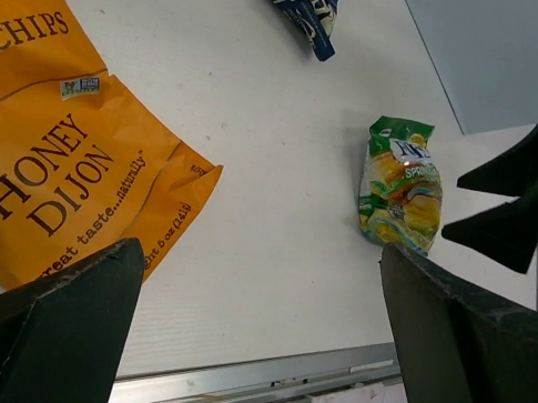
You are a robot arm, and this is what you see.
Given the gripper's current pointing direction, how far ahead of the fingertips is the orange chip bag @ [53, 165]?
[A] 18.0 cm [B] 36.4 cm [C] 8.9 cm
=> C
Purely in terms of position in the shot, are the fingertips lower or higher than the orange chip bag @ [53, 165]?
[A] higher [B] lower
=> B
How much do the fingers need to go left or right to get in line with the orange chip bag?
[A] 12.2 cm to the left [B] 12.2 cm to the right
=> A
